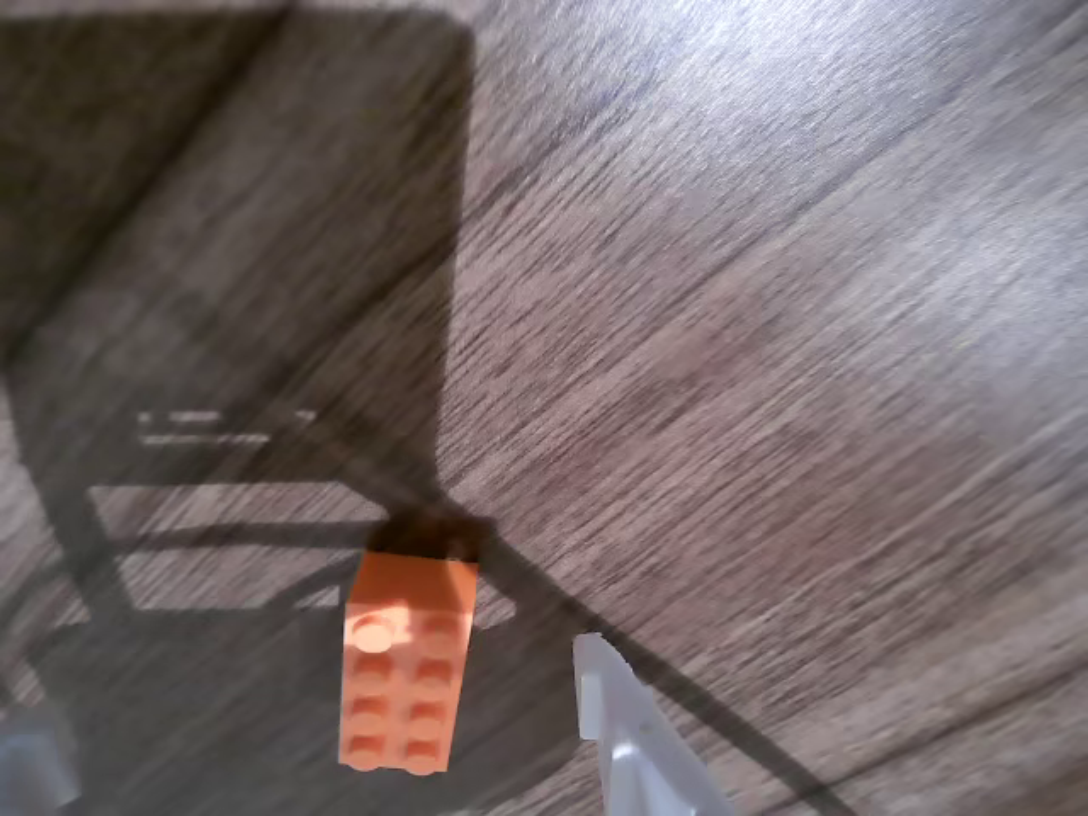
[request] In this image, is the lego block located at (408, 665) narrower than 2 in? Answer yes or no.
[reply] yes
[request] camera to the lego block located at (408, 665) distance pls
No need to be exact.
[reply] about 3 in
